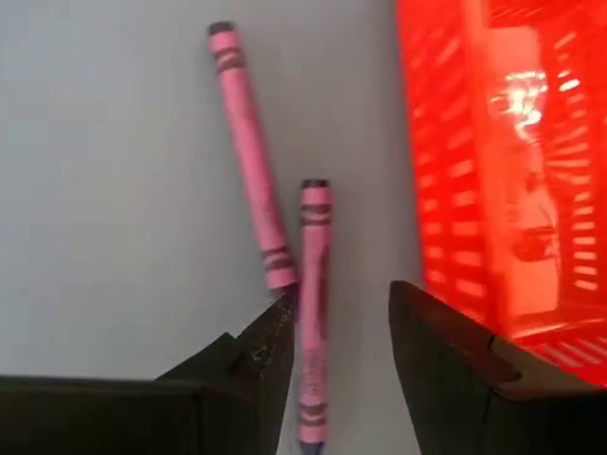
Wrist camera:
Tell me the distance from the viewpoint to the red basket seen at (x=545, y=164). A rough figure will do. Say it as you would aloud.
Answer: six inches
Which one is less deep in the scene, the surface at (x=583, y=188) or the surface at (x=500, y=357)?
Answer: the surface at (x=500, y=357)
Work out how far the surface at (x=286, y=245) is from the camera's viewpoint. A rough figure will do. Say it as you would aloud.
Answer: five inches
